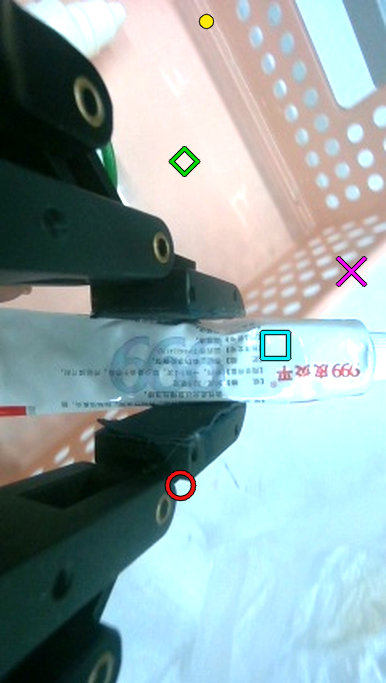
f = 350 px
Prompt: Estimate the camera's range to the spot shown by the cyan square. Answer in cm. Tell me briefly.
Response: About 9.9cm from the camera.

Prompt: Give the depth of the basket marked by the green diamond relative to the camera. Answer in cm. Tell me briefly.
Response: Roughly 20.7cm from the viewpoint.

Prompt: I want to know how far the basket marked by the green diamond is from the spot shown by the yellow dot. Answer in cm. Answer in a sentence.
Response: My estimate is 8.5cm.

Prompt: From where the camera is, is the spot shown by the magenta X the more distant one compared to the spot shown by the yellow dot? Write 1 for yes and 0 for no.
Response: 0

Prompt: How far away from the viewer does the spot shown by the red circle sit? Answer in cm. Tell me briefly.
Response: Close to 21.5cm.

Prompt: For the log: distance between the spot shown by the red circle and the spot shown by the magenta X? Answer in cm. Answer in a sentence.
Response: The distance is about 15.6cm.

